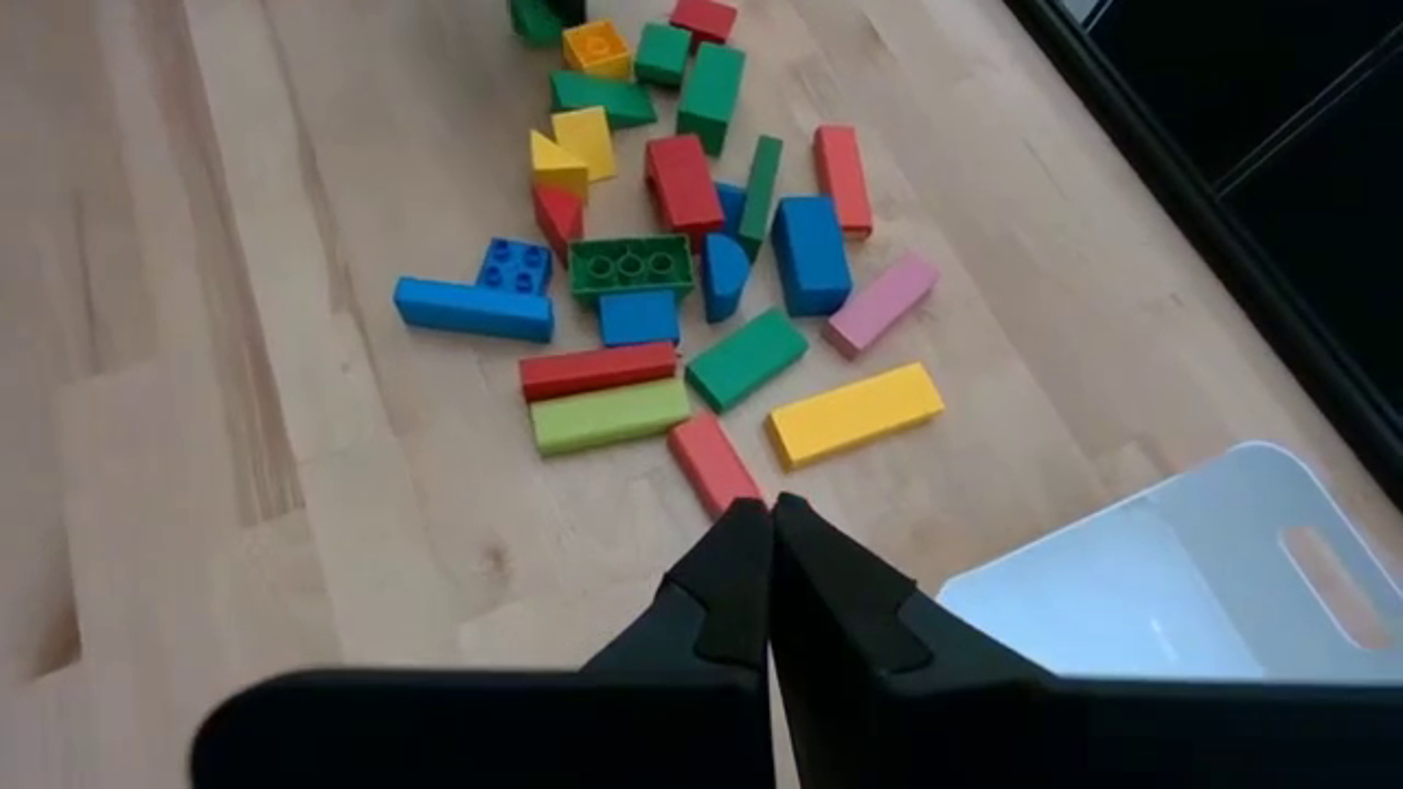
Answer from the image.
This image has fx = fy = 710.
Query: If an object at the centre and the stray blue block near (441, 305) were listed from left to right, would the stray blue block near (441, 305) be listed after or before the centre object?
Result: Before
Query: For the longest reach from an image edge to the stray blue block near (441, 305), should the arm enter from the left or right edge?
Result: Right
